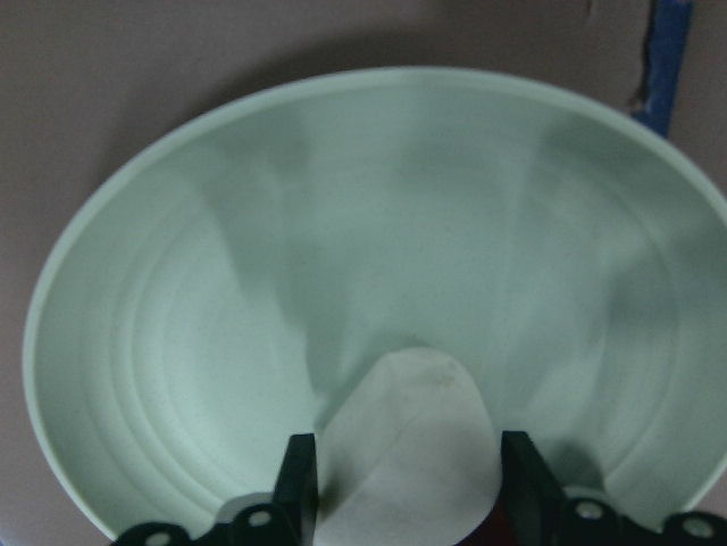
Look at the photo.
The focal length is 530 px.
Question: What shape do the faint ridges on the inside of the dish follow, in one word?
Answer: Curved

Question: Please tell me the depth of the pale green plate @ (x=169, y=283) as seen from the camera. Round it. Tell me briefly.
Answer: From the viewpoint of this photo, the pale green plate @ (x=169, y=283) is 14 cm away.

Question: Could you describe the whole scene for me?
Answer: A pale green oval-looking dish sits on a dull greyish-brown surface, with a strip of blue near the top right corner. At the bottom, two black gripper fingers are on either side of a smooth, rounded white object.

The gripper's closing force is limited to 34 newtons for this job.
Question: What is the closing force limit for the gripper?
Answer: The closing force limit is 34 newtons.

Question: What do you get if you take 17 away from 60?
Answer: You get 43.

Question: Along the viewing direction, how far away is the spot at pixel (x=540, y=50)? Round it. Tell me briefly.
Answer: The z-distance from the camera to the spot at pixel (x=540, y=50) is 12 cm.

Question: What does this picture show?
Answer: It shows a black gripper with a rounded whitish object between its fingers, over a pale green dish.

